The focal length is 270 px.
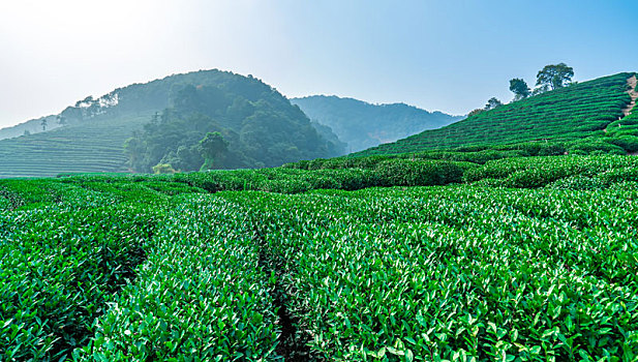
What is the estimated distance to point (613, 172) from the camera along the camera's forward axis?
9172mm

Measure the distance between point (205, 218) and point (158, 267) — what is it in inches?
106

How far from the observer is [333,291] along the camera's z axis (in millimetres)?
3090

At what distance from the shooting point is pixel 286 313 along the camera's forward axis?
153 inches

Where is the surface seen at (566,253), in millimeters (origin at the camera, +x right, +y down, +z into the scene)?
(3581, 1056, 3859)

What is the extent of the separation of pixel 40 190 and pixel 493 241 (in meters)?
15.8

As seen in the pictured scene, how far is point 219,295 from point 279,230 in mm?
2769

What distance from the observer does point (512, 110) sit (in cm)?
5372

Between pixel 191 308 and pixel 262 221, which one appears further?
pixel 262 221

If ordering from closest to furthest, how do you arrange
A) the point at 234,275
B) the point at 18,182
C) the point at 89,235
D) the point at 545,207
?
the point at 234,275 → the point at 89,235 → the point at 545,207 → the point at 18,182

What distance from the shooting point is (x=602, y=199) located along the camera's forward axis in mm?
6406

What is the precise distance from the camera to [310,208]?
22.9 ft

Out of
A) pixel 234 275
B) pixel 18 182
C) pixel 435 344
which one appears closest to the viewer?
pixel 435 344

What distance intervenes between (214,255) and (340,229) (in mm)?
2288

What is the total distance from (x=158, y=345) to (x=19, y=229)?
232 inches

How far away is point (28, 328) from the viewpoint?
296cm

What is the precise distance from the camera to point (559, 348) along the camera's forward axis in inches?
90.0

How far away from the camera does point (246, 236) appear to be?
5.46 metres

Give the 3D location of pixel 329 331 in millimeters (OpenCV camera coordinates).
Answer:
(115, 1675, 2965)

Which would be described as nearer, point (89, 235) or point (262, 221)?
point (89, 235)

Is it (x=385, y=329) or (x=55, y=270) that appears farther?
(x=55, y=270)

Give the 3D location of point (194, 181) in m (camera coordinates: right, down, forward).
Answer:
(-8.05, 0.03, 17.28)

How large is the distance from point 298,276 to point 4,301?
11.1 feet
